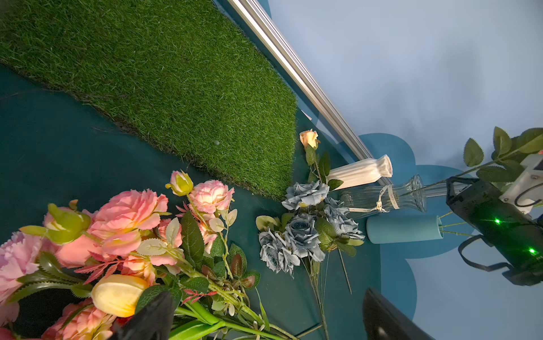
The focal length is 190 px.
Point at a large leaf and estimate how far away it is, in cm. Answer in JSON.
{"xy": [193, 240], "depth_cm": 23.2}
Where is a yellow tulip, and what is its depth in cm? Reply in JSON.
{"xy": [116, 293], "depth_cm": 17.3}
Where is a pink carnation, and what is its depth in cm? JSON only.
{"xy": [210, 195], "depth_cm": 25.5}
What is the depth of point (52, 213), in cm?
15.7
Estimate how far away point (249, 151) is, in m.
0.378
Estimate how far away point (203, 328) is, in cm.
23.6
